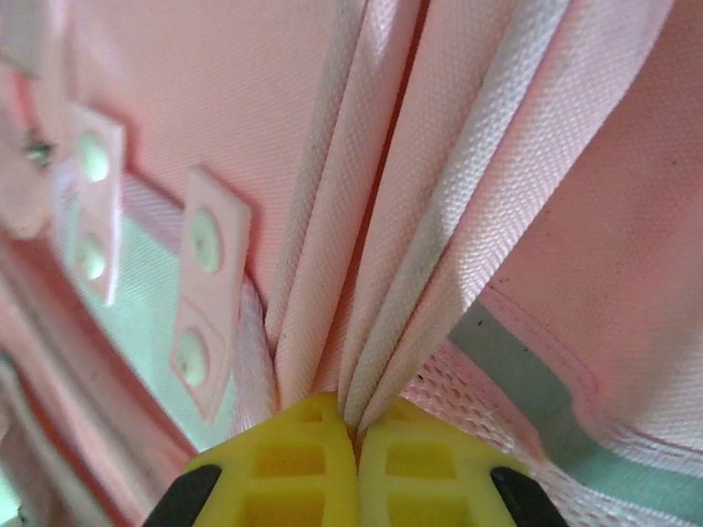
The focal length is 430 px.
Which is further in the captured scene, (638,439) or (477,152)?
(638,439)

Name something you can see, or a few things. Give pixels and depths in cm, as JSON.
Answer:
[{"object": "backpack", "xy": [364, 220], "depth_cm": 8.1}]

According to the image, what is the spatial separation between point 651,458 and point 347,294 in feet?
0.23

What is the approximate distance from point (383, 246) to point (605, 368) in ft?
0.19

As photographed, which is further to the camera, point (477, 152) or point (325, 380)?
point (325, 380)

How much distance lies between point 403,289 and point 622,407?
5.7cm

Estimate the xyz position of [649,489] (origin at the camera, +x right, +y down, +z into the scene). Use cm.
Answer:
(6.4, 4.8, 9.0)

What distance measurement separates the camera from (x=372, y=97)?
0.07 meters

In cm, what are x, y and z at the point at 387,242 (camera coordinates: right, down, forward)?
(0.7, -0.3, 7.3)

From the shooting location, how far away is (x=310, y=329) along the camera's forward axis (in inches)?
3.60

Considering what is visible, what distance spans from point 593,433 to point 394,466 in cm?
5.0

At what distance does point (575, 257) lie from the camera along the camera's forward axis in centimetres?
9.1

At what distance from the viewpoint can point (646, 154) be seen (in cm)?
7.9

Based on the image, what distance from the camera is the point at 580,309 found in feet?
0.30

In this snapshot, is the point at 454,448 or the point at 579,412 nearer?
the point at 454,448

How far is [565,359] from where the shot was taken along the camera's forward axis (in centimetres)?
9.6

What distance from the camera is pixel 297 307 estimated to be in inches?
3.60

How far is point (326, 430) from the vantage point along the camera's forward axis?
0.244ft
